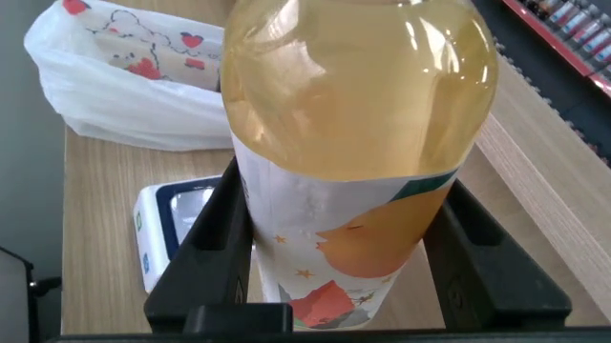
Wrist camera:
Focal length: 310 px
- Which of pixel x=33, y=108 and pixel x=278, y=188 is the camera farther from?
- Pixel x=33, y=108
- Pixel x=156, y=49 — depth?
- 0.431 meters
- Find how much deeper pixel x=206, y=99 is than pixel x=247, y=225 in this image.
- 0.283 meters
- Depth estimate for pixel x=281, y=232, please.
- 0.085 meters
- I'd like to know the distance between pixel x=281, y=232 and pixel x=206, y=99.
- 0.330 meters
- Is pixel x=554, y=180 nearer than 0.6 meters to the camera or not?
- Yes
- Now find how far pixel x=554, y=180 is from pixel x=33, y=108.
- 1.452 meters
